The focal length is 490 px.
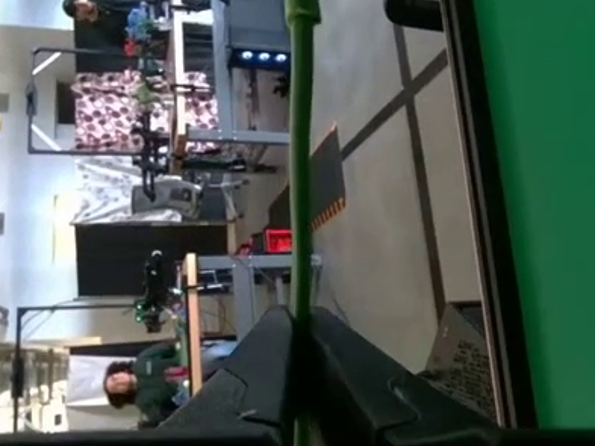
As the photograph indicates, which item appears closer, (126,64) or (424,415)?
(424,415)

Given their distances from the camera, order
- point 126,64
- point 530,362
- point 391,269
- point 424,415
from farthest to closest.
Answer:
point 126,64
point 391,269
point 530,362
point 424,415

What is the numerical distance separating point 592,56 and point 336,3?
2654 millimetres

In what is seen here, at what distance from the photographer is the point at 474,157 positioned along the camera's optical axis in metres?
0.446

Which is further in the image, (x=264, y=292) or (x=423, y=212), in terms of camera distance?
(x=264, y=292)

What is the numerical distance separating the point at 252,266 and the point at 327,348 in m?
2.728

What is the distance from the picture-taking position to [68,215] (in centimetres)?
415.2

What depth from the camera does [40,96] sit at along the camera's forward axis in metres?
3.928

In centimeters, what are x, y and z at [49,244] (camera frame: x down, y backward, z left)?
(18.2, -406.1, 215.5)

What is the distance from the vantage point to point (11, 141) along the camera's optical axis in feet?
13.310

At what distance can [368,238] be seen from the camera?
2.388m

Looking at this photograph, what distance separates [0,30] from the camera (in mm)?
3790

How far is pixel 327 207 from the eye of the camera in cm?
283.7

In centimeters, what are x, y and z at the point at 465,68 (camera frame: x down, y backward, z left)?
(-13.8, -46.1, -14.9)

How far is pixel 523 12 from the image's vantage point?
418mm

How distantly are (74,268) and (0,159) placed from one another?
44.58 inches

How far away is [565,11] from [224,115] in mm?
2958
